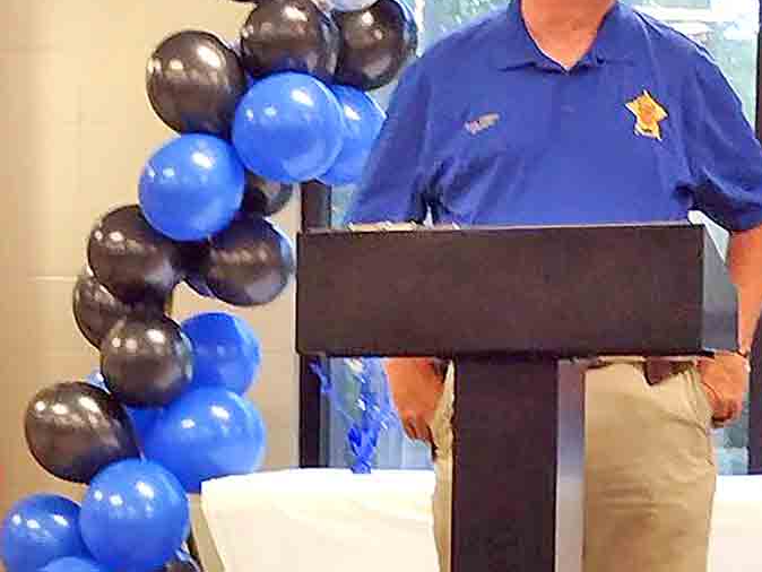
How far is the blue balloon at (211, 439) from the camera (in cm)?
613.6
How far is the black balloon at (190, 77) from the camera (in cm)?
609.2
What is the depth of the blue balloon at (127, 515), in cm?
599.4
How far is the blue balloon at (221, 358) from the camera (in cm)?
642.2
